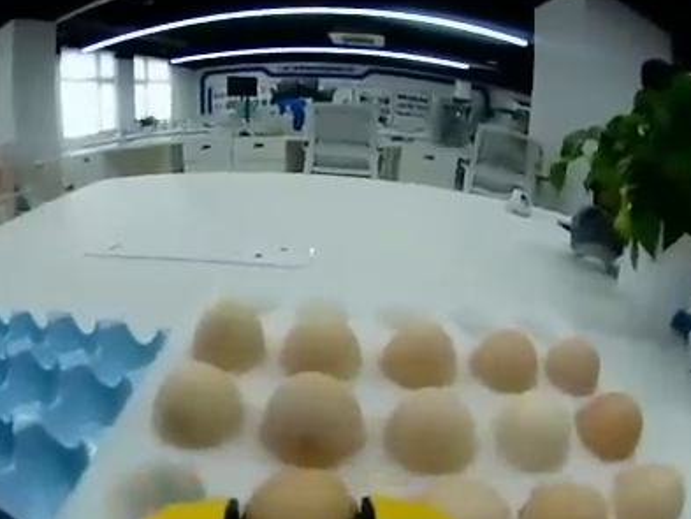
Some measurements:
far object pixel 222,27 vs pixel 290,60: pixel 290,60
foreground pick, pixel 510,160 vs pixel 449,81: pixel 510,160
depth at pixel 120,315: 0.27 meters
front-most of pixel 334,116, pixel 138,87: pixel 334,116
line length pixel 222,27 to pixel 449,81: 4.07 meters
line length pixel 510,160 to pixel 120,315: 2.76 meters
